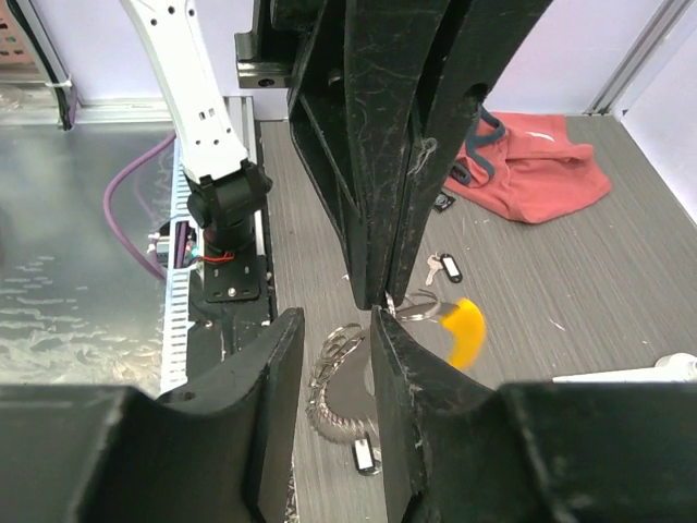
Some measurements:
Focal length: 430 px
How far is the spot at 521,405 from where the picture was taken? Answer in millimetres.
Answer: About 33 mm.
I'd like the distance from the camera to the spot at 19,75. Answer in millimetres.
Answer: About 699 mm.
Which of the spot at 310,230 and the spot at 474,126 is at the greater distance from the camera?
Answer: The spot at 474,126.
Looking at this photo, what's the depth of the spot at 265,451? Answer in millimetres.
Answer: About 74 mm.
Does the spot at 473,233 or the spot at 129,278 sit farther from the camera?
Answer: The spot at 473,233.
